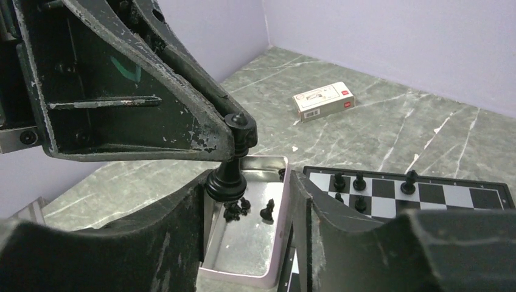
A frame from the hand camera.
[INFO] the white box real width (inches): 2
[INFO] depth reading for the board at (441, 194) (inches): 14
[INFO] which farther the white box vs the black pawn at (407, 188): white box
[INFO] the board at (441, 194) distance from the white box at (328, 100) (inches): 10
